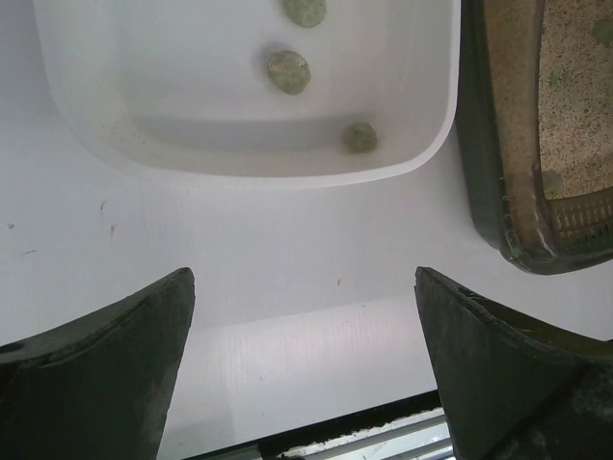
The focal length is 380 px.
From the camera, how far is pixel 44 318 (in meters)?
0.281

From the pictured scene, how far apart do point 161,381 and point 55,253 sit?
0.718 feet

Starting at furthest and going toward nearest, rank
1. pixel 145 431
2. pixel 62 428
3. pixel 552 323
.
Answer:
pixel 552 323 → pixel 145 431 → pixel 62 428

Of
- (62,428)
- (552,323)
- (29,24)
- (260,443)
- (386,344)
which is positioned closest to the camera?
(62,428)

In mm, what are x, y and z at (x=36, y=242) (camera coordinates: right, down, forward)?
(-199, 9, 275)

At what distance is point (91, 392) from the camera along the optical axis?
80 millimetres

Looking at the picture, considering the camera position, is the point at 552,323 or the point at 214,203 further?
the point at 552,323

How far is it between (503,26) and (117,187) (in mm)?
333

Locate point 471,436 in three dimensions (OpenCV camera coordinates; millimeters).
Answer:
(44, 55, 98)

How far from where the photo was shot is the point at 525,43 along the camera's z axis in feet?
0.950

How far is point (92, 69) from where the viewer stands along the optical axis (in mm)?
270

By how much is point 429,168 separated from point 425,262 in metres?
0.096

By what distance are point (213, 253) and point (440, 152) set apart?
0.244m

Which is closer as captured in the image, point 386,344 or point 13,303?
point 13,303

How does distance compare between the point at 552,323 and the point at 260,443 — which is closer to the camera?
the point at 260,443

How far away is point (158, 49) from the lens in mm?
289

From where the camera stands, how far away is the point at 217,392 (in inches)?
12.87

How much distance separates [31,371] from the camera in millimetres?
64

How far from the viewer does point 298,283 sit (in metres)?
0.342

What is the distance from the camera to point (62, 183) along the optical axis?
27.7 centimetres

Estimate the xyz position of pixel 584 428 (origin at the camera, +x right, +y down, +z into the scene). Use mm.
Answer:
(45, 32, 60)

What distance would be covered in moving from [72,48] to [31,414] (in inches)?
9.35

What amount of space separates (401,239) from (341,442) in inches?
8.27
